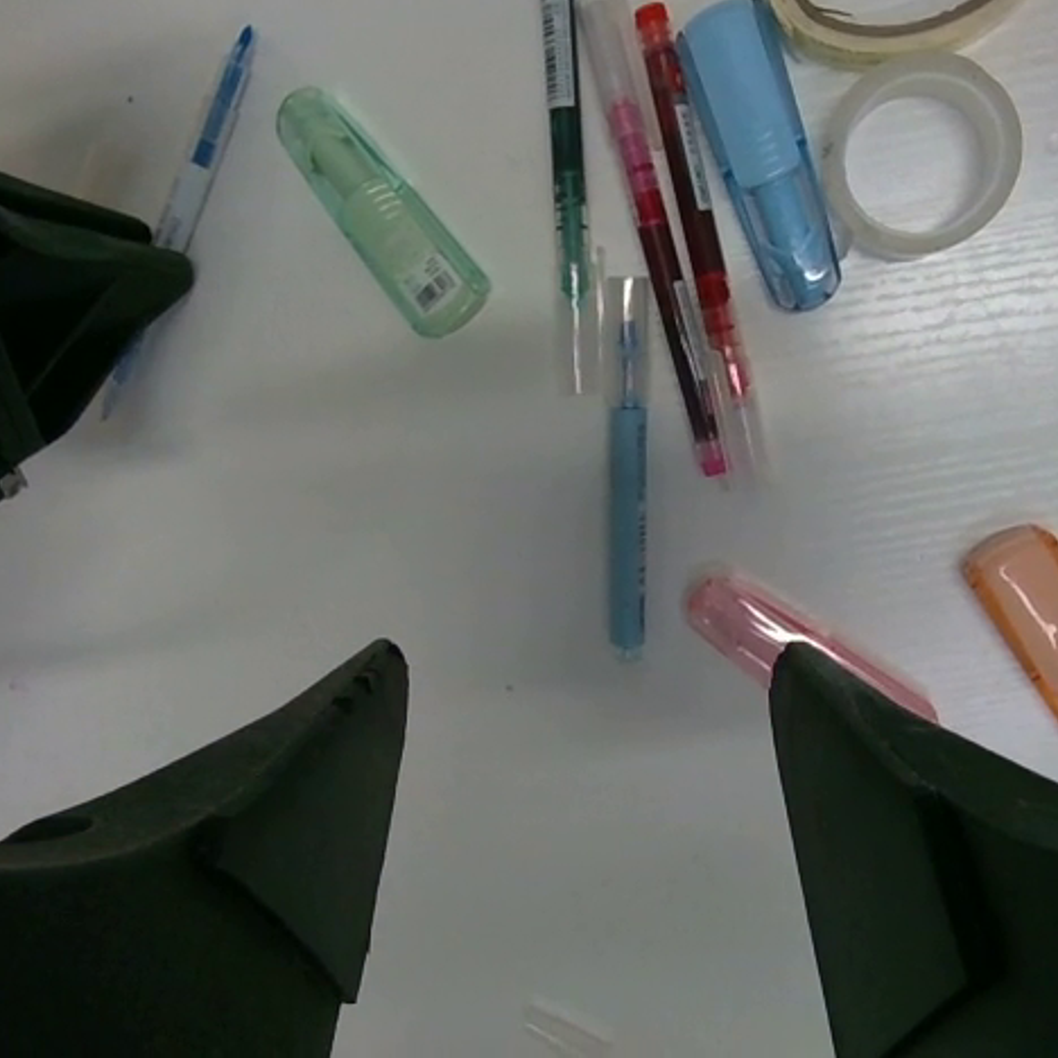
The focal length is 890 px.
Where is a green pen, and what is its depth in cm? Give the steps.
Location: (430, 276)
Endpoints: (287, 99), (465, 322)
Apparent size = √((465 − 287)² + (322 − 99)²) = 285 px
Physical size ≈ 8.7 cm
Distance from the camera = focal length × physical size / apparent size = 890 × 8.7 / 285 = 27.2 cm
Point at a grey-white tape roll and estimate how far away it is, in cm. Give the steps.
Location: (941, 75)
Endpoints: (827, 200), (1013, 107)
Apparent size = √((1013 − 827)² + (200 − 107)²) = 208 px
Physical size ≈ 5.2 cm
Distance from the camera = focal length × physical size / apparent size = 890 × 5.2 / 208 = 22.2 cm
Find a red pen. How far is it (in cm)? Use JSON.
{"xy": [665, 73], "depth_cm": 24.8}
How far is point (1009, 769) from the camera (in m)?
0.089
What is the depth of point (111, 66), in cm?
28.4
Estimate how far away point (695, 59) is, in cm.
24.2
